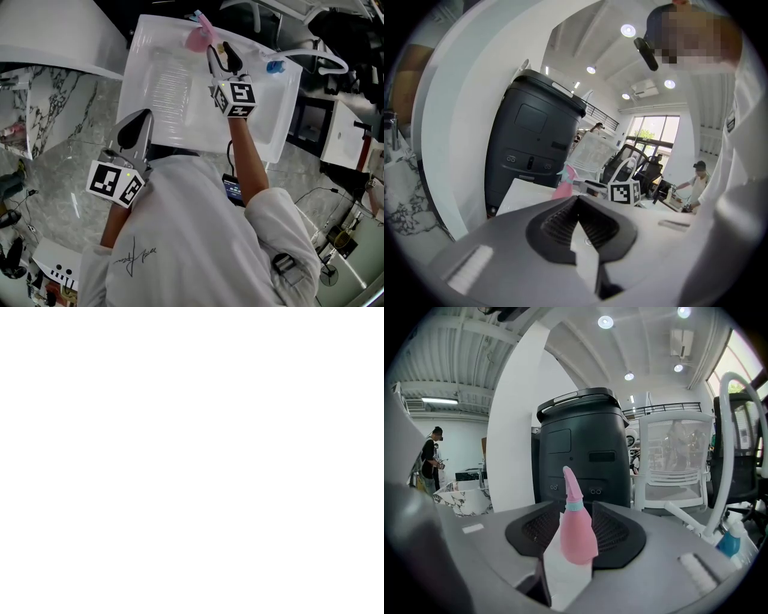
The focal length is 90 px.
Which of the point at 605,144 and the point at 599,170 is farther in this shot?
the point at 599,170

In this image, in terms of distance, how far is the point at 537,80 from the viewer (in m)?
0.340

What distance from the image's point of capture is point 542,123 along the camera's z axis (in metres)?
0.476

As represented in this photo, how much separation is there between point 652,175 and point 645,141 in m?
4.485

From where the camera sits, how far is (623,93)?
16.538 feet

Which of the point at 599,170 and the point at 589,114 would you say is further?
the point at 589,114

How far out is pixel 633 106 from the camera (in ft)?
16.798

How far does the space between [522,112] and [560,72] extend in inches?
238.88

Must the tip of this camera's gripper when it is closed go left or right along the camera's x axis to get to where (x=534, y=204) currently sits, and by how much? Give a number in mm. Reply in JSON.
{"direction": "left", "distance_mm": 180}

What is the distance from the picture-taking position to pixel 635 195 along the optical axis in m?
0.197

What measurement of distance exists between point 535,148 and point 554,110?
25.4 centimetres

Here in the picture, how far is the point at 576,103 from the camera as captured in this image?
1.598 feet

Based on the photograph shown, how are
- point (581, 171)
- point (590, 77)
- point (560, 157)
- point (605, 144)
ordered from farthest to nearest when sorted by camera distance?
1. point (590, 77)
2. point (581, 171)
3. point (605, 144)
4. point (560, 157)

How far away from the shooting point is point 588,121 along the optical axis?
571.6 cm

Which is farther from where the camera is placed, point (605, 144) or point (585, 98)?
point (585, 98)

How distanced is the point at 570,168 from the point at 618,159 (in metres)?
0.799

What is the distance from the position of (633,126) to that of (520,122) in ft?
22.997

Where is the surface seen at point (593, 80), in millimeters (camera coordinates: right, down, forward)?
(974, -4617, 4731)

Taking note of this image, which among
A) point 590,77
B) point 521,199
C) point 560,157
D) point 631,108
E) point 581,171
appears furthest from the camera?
point 631,108

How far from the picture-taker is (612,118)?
20.384 ft

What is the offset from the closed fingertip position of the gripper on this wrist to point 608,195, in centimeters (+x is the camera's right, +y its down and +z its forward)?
(7.6, 6.0, 11.3)

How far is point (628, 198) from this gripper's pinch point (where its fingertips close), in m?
0.158

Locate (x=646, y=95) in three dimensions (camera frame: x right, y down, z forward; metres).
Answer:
(4.104, -3.441, 4.060)

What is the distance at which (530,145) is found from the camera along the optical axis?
18.84 inches

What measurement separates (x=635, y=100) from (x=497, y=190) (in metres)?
7.031

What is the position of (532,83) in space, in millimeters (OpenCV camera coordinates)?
(-239, -369, 379)

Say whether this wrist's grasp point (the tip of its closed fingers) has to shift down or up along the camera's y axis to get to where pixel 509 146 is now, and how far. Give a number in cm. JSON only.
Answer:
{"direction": "up", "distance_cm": 8.9}
